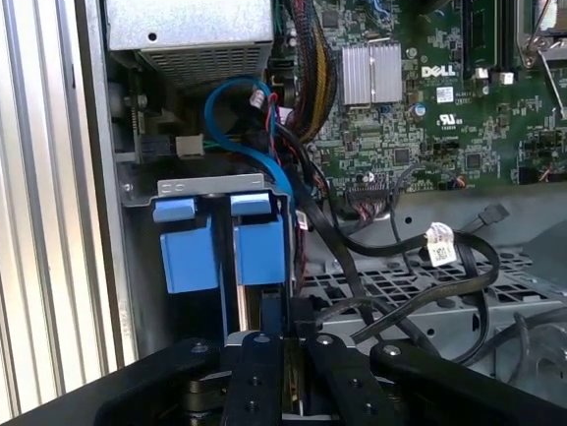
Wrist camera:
How wide is the white tag seen at x=441, y=249 from the gripper's point of view in m? Roughly is fine. ~0.02 m
